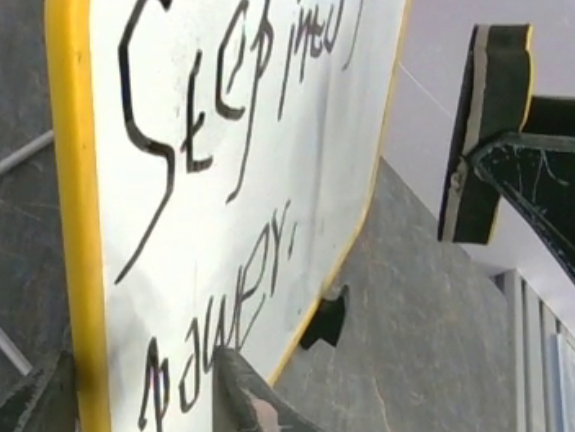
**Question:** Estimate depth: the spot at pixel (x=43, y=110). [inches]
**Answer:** 12.0 inches

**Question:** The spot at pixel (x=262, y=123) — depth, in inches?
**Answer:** 8.1 inches

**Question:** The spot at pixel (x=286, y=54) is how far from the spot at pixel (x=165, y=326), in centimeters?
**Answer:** 8.6 centimeters

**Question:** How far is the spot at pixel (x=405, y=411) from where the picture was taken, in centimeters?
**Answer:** 43.4 centimeters

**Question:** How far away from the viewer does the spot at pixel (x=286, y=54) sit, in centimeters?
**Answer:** 20.9 centimeters

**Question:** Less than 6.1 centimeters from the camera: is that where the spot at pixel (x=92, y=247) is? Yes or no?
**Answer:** no

